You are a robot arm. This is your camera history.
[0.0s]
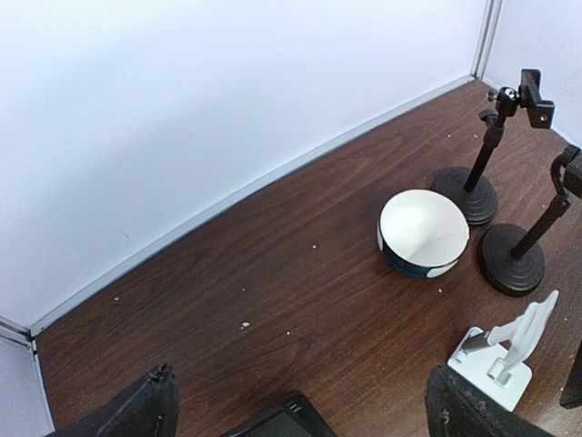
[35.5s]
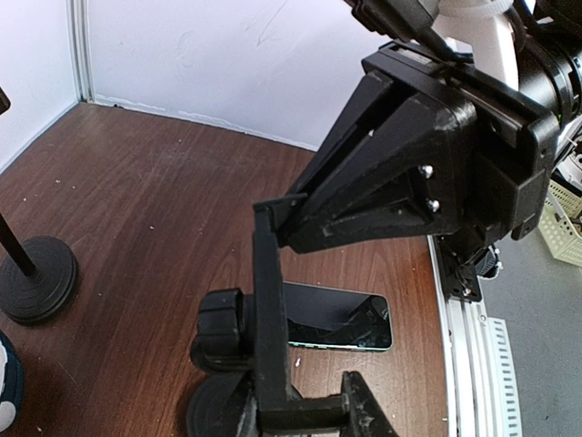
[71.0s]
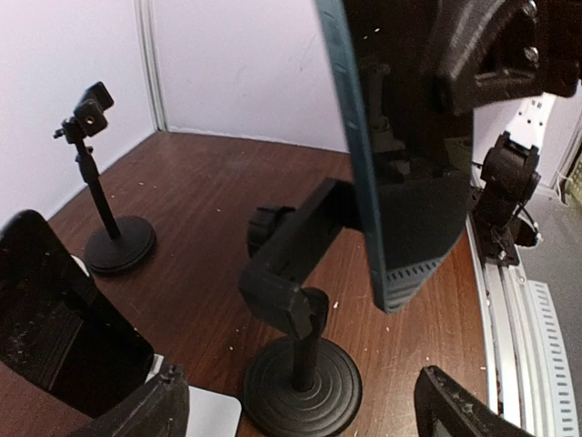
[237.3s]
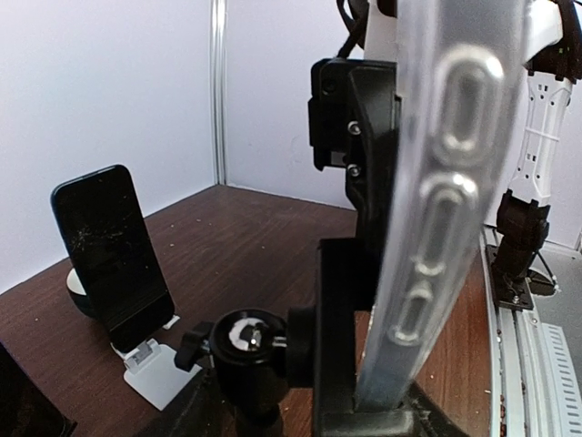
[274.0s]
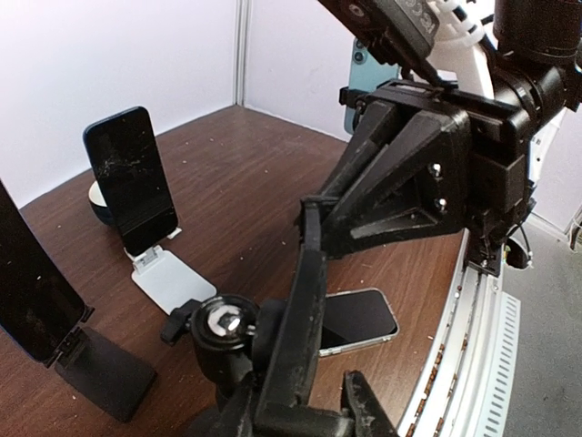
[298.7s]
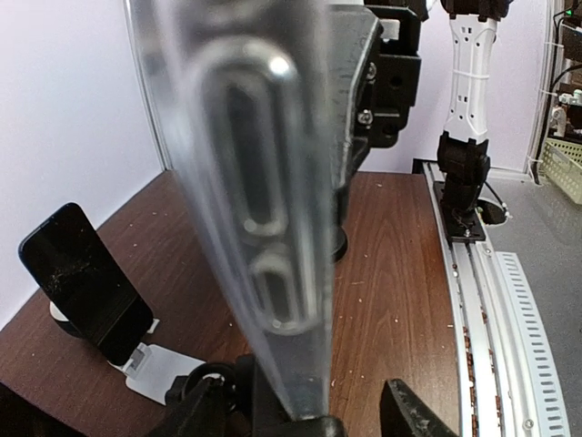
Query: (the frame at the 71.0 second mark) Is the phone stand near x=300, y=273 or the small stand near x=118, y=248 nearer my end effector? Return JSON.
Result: {"answer": "phone stand"}
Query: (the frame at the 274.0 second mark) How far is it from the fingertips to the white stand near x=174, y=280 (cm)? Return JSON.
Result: {"answer_cm": 31.4}
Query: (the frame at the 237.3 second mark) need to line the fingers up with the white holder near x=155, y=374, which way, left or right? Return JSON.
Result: {"answer": "left"}
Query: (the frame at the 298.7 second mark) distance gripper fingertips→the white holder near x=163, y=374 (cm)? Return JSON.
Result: {"answer_cm": 28.1}
